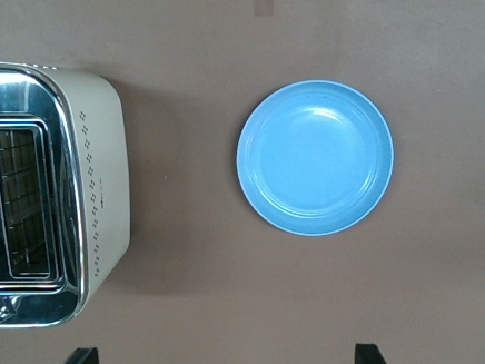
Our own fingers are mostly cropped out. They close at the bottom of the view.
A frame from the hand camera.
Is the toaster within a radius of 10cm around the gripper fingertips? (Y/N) N
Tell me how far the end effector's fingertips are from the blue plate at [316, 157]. Estimated at 42.0cm.
